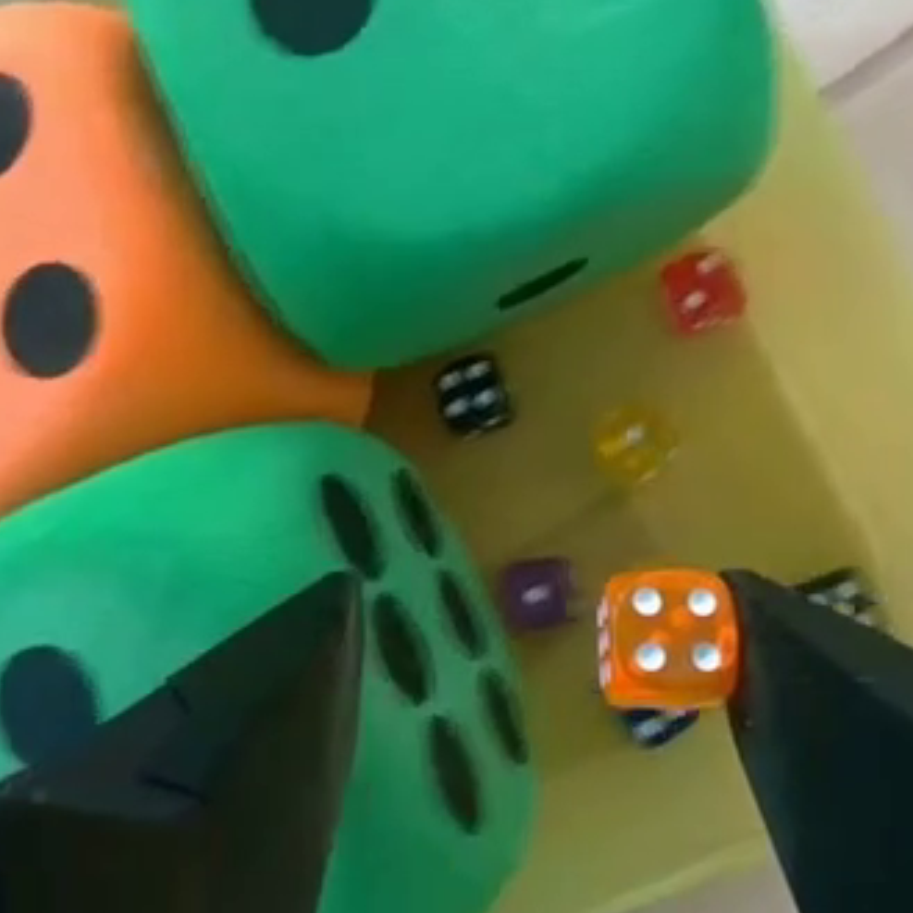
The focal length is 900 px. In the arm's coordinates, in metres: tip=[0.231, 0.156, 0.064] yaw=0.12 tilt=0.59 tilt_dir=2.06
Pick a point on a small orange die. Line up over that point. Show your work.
Small orange die: pixel (667, 620)
Where the gripper would land: (604, 612)
Gap right in the picture ≈ 0.015 m
Gap up in the picture ≈ -0.002 m
Picture right, in the arm's axes = (cos(yaw), sin(yaw)) = (cos(0.12), sin(0.12)) = (0.993, 0.120)
Picture up, in the arm's axes = (-sin(yaw), cos(yaw)) = (-0.120, 0.993)
Move = gap right × picture right + gap up × picture up = 0.015 × (0.993, 0.120) + (-0.002) × (-0.120, 0.993) = (0.015, 0.000) m
New position = tip + move = (0.231, 0.156) + (0.015, 0.000) = (0.246, 0.156) m
Distance to move = √(0.015² + 0.000²) = 0.015 m
Lined up to begin with (within 0.02 m)? 0.015 < 0.02, so yes
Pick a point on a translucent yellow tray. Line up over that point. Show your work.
Translucent yellow tray: pixel (839, 467)
Where the gripper would land: (604, 612)
Gap right in the picture ≈ 0.048 m
Gap up in the picture ≈ 0.028 m
Picture right, in the arm's axes = (cos(yaw), sin(yaw)) = (cos(0.12), sin(0.12)) = (0.993, 0.120)
Picture up, in the arm's axes = (-sin(yaw), cos(yaw)) = (-0.120, 0.993)
Move = gap right × picture right + gap up × picture up = 0.048 × (0.993, 0.120) + 0.028 × (-0.120, 0.993) = (0.044, 0.034) m
New position = tip + move = (0.231, 0.156) + (0.044, 0.034) = (0.275, 0.190) m
Distance to move = √(0.044² + 0.034²) = 0.056 m
Lined up to begin with (within 0.02 m)? 0.056 ≥ 0.02, so no
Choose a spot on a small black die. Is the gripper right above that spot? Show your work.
Small black die: pixel (470, 384)
Where the gripper would land: (604, 612)
Gap right in the picture ≈ -0.027 m
Gap up in the picture ≈ 0.050 m
Picture right, in the arm's axes = (cos(yaw), sin(yaw)) = (cos(0.12), sin(0.12)) = (0.993, 0.120)
Picture up, in the arm's axes = (-sin(yaw), cos(yaw)) = (-0.120, 0.993)
Move = gap right × picture right + gap up × picture up = -0.027 × (0.993, 0.120) + 0.050 × (-0.120, 0.993) = (-0.033, 0.046) m
New position = tip + move = (0.231, 0.156) + (-0.033, 0.046) = (0.198, 0.202) m
Distance to move = √((-0.033)² + 0.046²) = 0.057 m
Lined up (within 0.02 m)? 0.057 ≥ 0.02, so no
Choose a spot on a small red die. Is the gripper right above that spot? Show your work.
Small red die: pixel (706, 289)
Where the gripper would land: (604, 612)
Gap right in the picture ≈ 0.024 m
Gap up in the picture ≈ 0.067 m
Picture right, in the arm's axes = (cos(yaw), sin(yaw)) = (cos(0.12), sin(0.12)) = (0.993, 0.120)
Picture up, in the arm's axes = (-sin(yaw), cos(yaw)) = (-0.120, 0.993)
Move = gap right × picture right + gap up × picture up = 0.024 × (0.993, 0.120) + 0.067 × (-0.120, 0.993) = (0.016, 0.069) m
New position = tip + move = (0.231, 0.156) + (0.016, 0.069) = (0.247, 0.225) m
Distance to move = √(0.016² + 0.069²) = 0.071 m
Lined up (within 0.02 m)? 0.071 ≥ 0.02, so no
